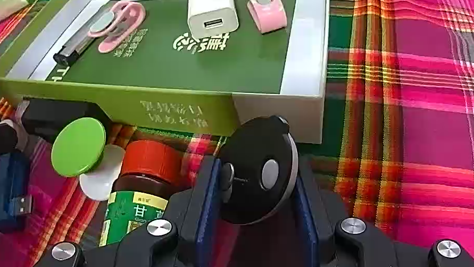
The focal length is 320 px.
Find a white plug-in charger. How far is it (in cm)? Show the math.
Location: (211, 12)
Endpoints: (187, 15), (234, 4)
Apparent size = √((234 - 187)² + (15 - 4)²) = 48 px
True size ≈ 3.1 cm
Distance from the camera = focal length × true size / apparent size = 320 × 3.1 / 48 = 20.7 cm
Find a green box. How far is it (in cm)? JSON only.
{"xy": [286, 101], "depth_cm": 13.0}
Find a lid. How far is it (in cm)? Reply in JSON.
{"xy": [151, 158], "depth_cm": 12.9}
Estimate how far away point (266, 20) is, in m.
0.198
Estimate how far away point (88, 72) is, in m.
0.215
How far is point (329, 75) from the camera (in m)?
0.178
